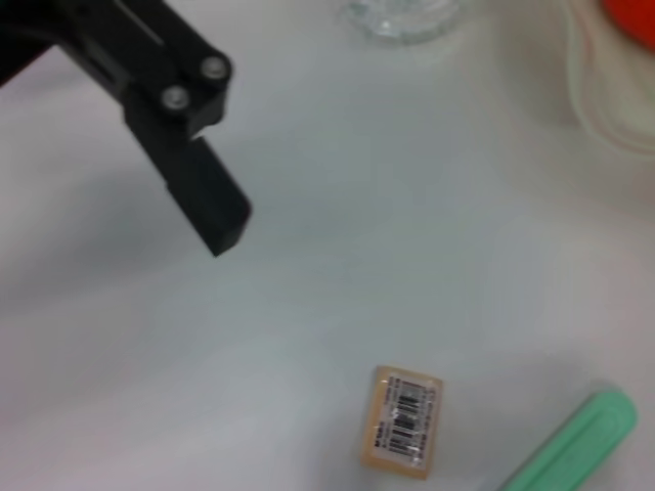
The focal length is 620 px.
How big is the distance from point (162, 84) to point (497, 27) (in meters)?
0.185

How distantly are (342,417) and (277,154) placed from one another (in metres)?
0.101

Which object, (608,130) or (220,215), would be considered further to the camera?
(608,130)

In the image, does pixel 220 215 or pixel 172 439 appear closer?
pixel 220 215

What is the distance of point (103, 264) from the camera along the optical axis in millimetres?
224

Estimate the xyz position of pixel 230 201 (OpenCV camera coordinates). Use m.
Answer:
(-0.020, -0.009, 0.118)

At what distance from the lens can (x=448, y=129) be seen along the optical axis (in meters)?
0.244

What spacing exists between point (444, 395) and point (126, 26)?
0.500ft

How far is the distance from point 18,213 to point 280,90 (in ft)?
0.356

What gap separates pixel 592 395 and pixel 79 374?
174 mm

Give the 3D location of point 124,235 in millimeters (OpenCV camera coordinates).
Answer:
(-77, -4, 228)

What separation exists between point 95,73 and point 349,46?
150 millimetres

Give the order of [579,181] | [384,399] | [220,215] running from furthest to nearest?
[579,181] → [384,399] → [220,215]

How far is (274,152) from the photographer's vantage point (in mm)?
239

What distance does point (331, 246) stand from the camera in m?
0.228

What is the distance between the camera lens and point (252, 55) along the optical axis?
0.253 m

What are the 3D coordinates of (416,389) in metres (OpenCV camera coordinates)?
(0.026, 0.046, 0.202)

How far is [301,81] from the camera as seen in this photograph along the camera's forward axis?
0.250m

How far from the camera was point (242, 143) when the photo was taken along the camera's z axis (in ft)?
0.789

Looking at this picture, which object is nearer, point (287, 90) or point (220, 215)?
point (220, 215)

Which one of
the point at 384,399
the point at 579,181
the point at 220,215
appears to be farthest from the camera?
the point at 579,181

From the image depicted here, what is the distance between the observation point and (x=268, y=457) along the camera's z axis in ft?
0.671

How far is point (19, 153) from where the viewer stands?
0.780 feet
